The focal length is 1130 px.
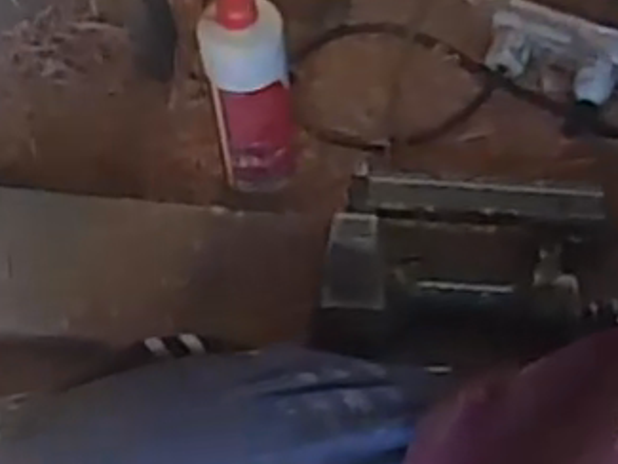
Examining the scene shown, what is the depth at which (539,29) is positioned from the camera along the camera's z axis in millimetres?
1076

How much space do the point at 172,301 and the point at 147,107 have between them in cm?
26.2

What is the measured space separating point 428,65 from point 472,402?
1.885 ft

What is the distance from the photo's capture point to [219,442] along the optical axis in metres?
0.645

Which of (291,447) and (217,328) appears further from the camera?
(217,328)

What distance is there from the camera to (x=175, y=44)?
1151 millimetres

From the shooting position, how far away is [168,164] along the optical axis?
1.032m

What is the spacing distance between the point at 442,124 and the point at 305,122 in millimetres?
129

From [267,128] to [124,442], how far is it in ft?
1.192

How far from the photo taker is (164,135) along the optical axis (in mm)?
1059

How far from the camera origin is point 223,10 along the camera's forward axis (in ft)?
2.908

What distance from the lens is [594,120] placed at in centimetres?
104.6

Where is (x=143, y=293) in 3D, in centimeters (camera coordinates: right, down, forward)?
(-13.5, 5.1, 92.9)

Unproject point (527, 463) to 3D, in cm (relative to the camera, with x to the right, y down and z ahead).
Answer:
(10.5, 11.1, 54.2)

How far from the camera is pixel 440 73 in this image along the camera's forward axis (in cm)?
110.4

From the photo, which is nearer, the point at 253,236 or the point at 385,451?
the point at 385,451

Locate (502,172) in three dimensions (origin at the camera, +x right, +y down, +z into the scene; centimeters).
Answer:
(17.6, -5.4, 102.9)

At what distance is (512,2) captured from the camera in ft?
3.587

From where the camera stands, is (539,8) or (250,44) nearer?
(250,44)

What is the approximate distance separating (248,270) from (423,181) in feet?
0.529

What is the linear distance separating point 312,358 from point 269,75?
32.2 cm

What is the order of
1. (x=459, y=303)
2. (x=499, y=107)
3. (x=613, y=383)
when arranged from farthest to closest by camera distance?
(x=499, y=107) > (x=459, y=303) > (x=613, y=383)

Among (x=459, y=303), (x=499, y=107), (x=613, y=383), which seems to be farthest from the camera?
(x=499, y=107)
